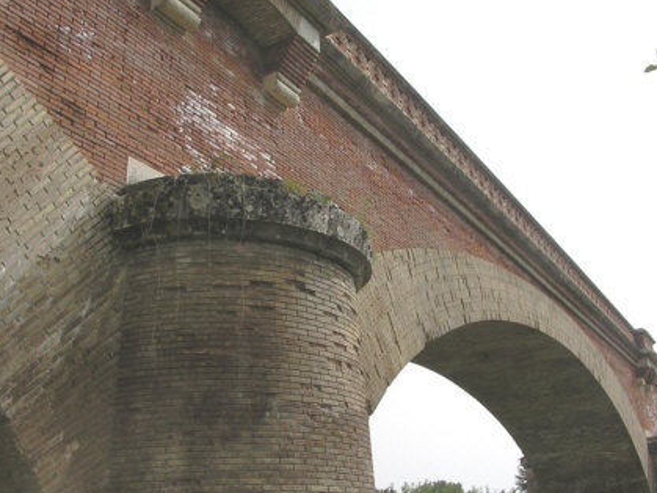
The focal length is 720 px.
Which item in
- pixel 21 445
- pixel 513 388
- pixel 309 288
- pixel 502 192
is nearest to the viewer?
pixel 21 445

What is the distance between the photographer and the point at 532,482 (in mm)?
14550

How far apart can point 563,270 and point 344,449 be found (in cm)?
826

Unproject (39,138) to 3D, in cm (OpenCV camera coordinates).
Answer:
(-145, -54, 365)

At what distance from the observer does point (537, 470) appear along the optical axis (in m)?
14.5

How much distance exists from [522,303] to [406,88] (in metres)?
3.49

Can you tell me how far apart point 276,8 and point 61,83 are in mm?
1910

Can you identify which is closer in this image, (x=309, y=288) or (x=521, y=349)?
(x=309, y=288)

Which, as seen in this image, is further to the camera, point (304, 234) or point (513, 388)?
point (513, 388)

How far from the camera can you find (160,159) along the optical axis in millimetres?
4340

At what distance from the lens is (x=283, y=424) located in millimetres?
3472

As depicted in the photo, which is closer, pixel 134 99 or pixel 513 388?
pixel 134 99

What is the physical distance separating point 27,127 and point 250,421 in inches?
71.6

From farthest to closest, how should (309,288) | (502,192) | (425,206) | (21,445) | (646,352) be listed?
(646,352) > (502,192) > (425,206) > (309,288) > (21,445)

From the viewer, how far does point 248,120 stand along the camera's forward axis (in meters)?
5.18

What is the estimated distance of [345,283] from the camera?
14.0 ft

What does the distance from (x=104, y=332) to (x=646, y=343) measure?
47.3ft

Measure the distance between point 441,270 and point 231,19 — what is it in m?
3.32

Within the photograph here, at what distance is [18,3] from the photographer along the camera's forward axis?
12.6ft

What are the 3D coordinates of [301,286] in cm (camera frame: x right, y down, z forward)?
(-14, 22, 391)

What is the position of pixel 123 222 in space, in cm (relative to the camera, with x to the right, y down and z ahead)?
(-107, -13, 377)

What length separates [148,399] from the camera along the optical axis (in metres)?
3.41

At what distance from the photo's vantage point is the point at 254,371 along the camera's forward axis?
352cm
